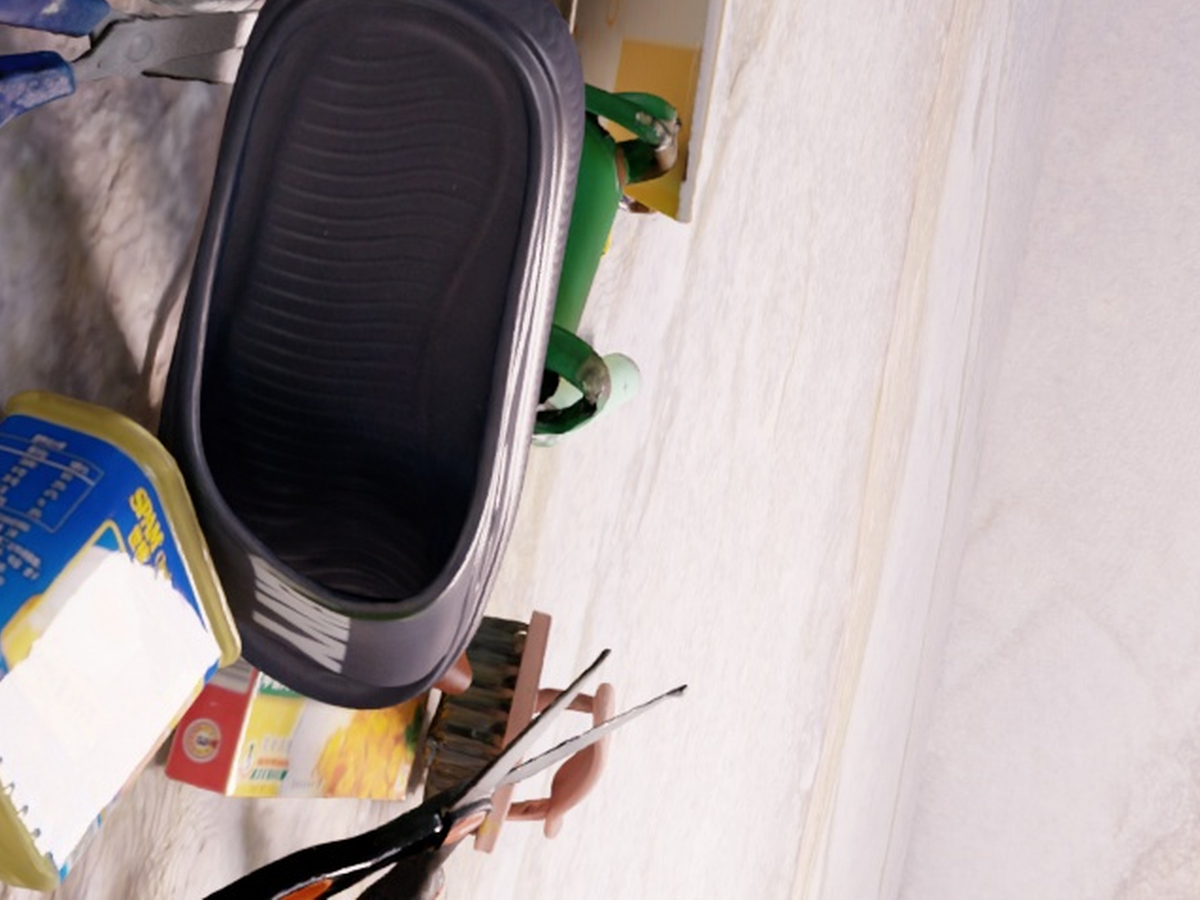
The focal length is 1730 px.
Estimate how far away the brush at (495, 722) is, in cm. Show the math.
Opposite edges: (492, 616), (492, 850)
Physical span across the line of sight ≈ 9.8 cm
Span in the image = 850 - 616 = 234 px
Distance = focal length * physical span / span in the image = 1730 * 9.8 / 234 = 72.5 cm
